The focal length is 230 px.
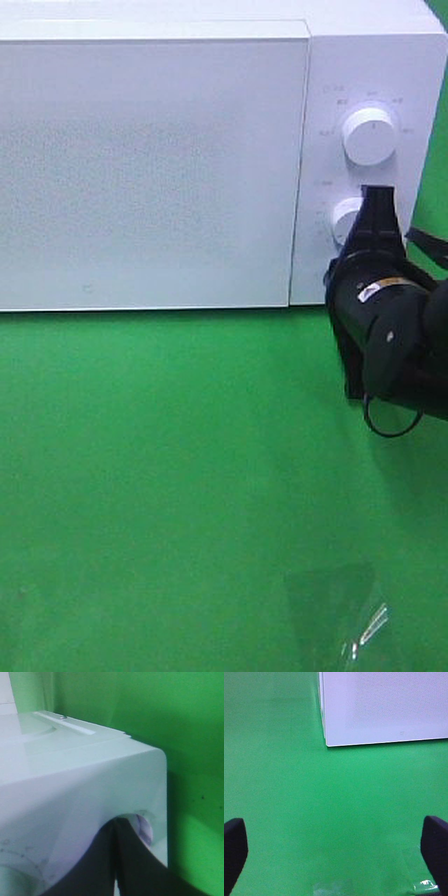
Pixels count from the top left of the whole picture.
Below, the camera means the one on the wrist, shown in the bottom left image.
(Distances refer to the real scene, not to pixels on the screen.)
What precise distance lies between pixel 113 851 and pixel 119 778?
0.032m

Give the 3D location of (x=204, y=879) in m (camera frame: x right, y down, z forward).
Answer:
(0.051, 0.053, 0.132)

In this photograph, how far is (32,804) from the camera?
0.292 feet

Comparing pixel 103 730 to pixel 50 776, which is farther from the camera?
pixel 103 730

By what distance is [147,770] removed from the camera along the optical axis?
4.39 inches

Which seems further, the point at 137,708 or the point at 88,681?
the point at 88,681

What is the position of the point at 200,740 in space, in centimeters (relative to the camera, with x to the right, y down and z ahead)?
(4.3, -2.1, 11.4)

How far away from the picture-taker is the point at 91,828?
0.104 meters

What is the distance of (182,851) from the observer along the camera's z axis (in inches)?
5.66

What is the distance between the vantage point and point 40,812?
0.091m

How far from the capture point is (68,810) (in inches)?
3.82

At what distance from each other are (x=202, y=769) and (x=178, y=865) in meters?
0.068

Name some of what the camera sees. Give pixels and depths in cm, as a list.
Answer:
- round button (144, 828): 12.3 cm

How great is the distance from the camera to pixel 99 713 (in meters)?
0.203

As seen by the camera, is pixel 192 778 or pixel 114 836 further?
pixel 192 778

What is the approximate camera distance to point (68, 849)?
0.101m

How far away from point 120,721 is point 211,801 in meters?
0.092

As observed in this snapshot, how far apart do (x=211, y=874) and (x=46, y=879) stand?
0.085 metres
